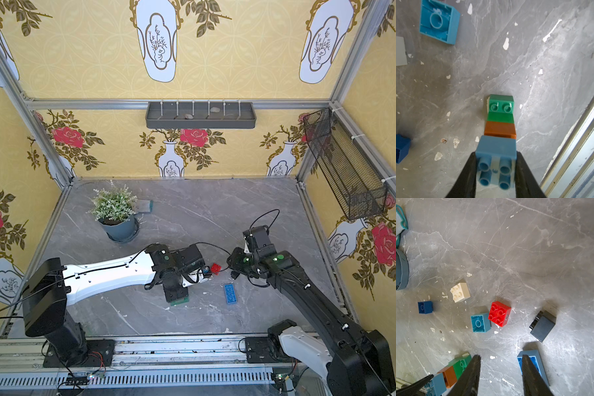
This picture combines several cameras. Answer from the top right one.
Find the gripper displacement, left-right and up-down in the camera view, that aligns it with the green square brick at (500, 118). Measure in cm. 0.8cm to the right; 1.1cm up
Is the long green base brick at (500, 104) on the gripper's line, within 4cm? yes
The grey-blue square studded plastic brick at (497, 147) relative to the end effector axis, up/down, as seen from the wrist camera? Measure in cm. 1.5cm up
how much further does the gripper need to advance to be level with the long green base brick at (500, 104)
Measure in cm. 5.4cm
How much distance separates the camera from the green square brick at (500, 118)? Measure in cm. 12.4cm
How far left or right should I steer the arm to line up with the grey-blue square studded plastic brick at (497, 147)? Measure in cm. 0.3cm to the right
